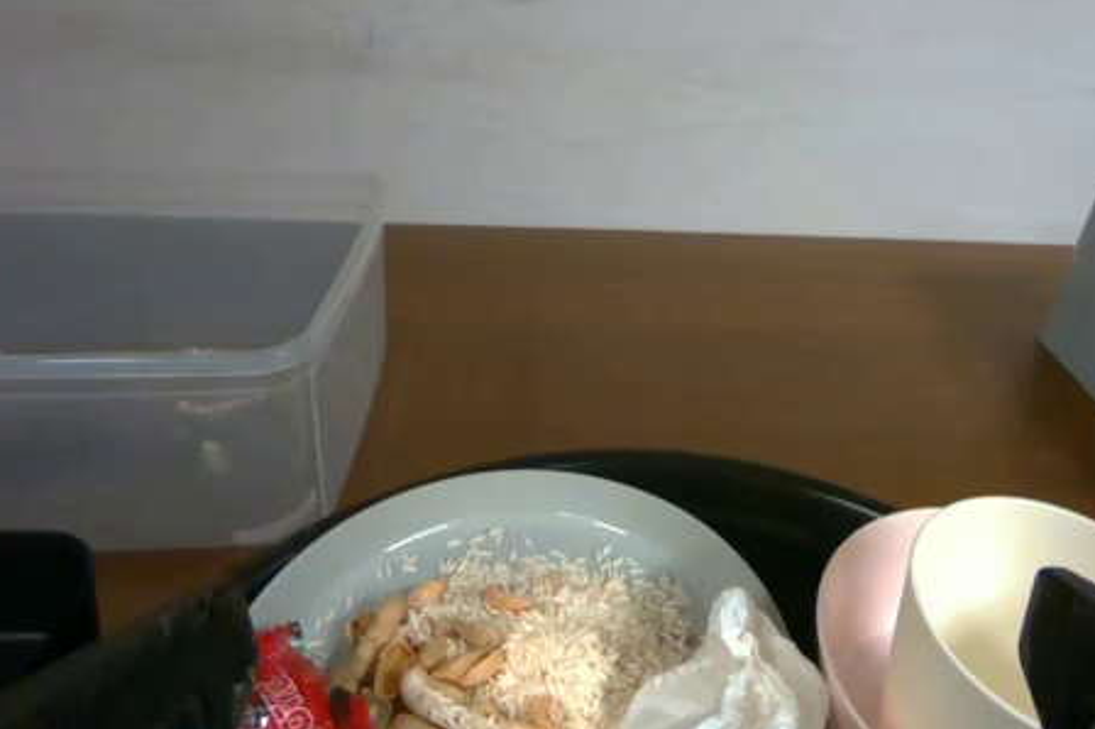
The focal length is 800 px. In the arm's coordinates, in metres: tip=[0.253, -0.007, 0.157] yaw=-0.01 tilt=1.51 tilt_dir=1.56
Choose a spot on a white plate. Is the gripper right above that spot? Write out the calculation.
White plate: pixel (580, 514)
Spot straight below the gripper: below the image
Offset right in the image ≈ -0.018 m
Offset up in the image ≈ 0.185 m
Image right, in the arm's axes = (cos(yaw), sin(yaw)) = (cos(-0.01), sin(-0.01)) = (1.000, -0.010)
Image up, in the arm's axes = (-sin(yaw), cos(yaw)) = (0.010, 1.000)
Move = offset right * image right + offset up * image up = -0.018 * (1.000, -0.010) + 0.185 * (0.010, 1.000) = (-0.016, 0.185) m
New position = tip + move = (0.253, -0.007) + (-0.016, 0.185) = (0.237, 0.178) m
Distance to move = sqrt((-0.016)^2 + 0.185^2) = 0.186 m
Lined up (within 0.02 m)? 0.186 >= 0.02, so no
